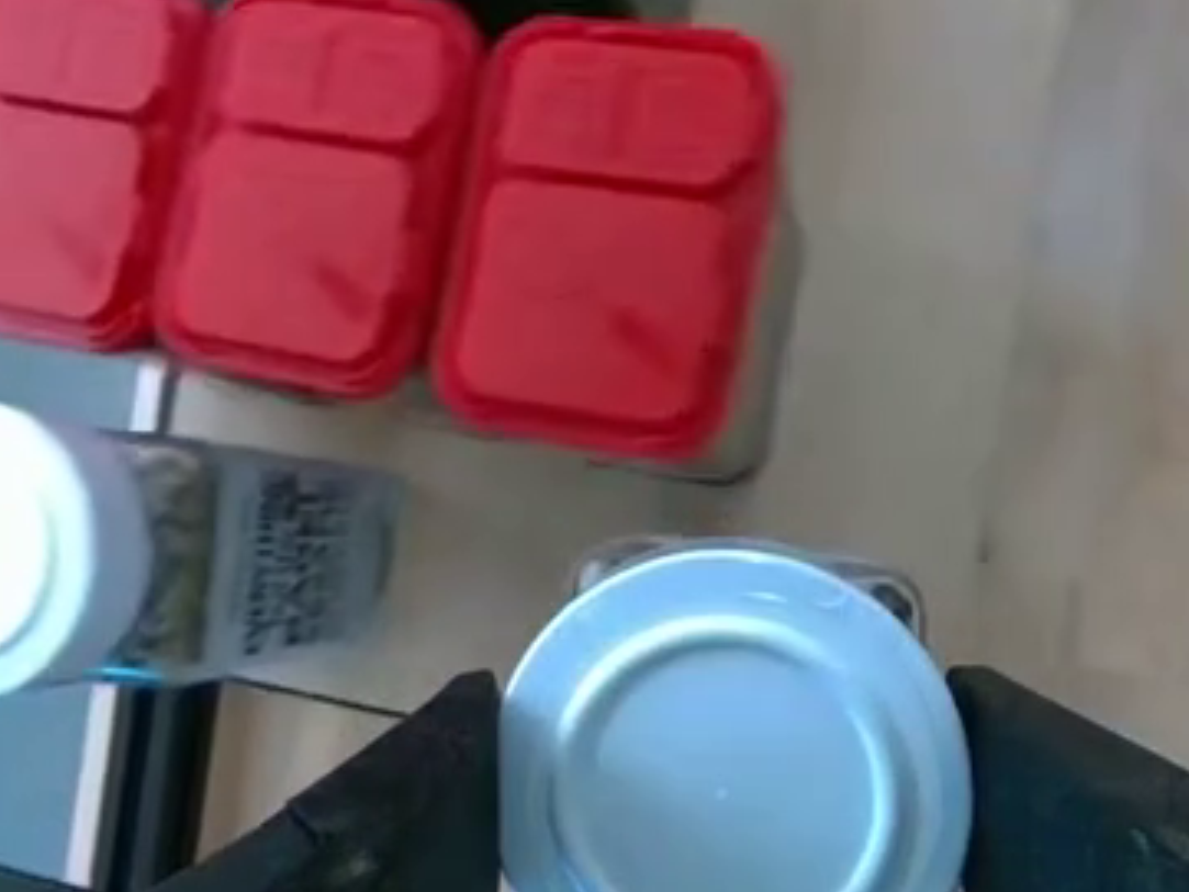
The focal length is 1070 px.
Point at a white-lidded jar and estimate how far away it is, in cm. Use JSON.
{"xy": [60, 554], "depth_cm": 14.8}
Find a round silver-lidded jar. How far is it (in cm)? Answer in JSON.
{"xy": [736, 788], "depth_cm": 9.3}
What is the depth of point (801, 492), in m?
0.232
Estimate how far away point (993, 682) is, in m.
0.098
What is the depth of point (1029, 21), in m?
0.224
